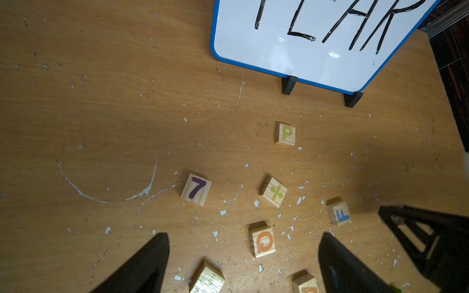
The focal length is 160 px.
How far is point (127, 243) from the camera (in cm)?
18.1
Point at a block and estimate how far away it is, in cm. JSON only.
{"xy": [197, 185], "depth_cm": 20.5}
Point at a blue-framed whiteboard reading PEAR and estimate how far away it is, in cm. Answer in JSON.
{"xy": [326, 42], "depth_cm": 25.5}
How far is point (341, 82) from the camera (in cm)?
30.6
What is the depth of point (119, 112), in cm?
20.7
